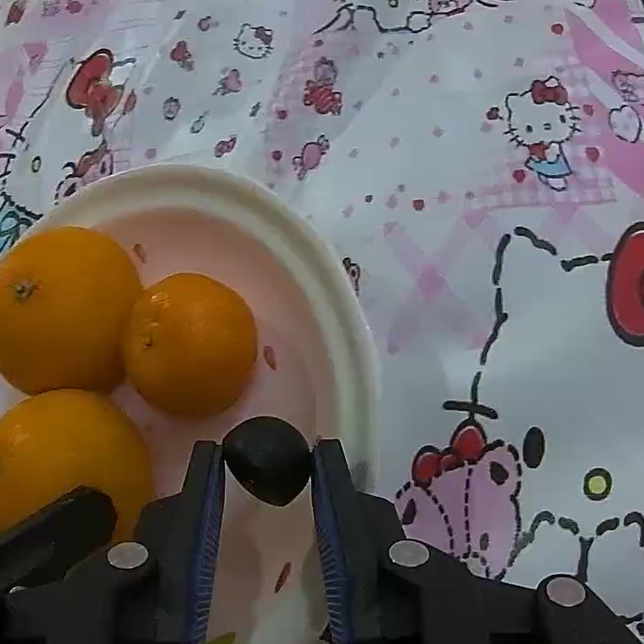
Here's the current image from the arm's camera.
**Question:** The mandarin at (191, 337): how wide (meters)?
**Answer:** Approx. 0.041 meters.

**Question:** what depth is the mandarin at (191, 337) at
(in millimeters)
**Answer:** Approx. 150 millimeters.

